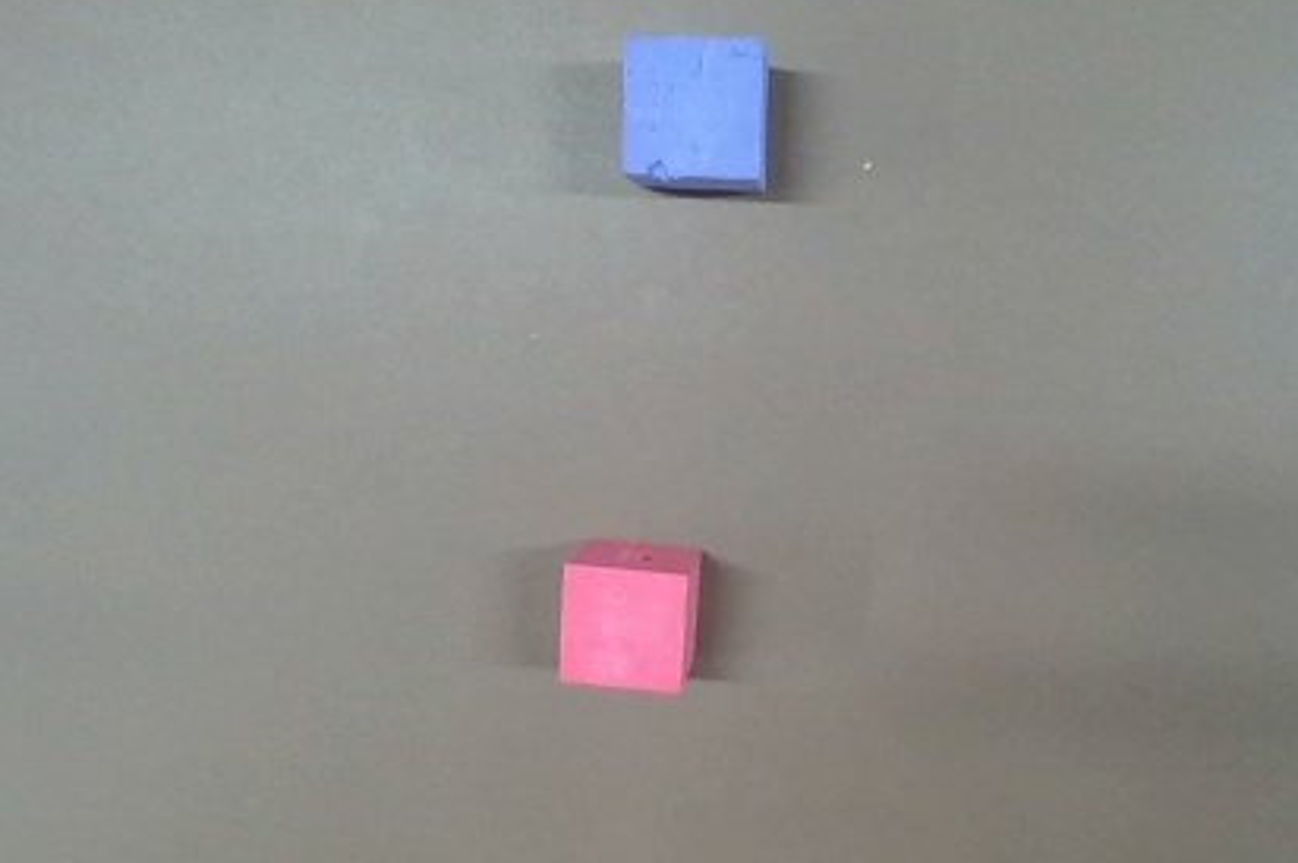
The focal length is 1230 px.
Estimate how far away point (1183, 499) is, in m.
0.614
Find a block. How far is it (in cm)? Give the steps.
Location: (694, 89)
Opposite edges: (696, 36), (696, 190)
Apparent size = 190 - 36 = 154 px
Real size ≈ 6.4 cm
Depth = focal length · real size / apparent size = 1230 · 6.4 / 154 = 51.1 cm
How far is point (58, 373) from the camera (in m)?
0.623
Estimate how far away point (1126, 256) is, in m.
0.591
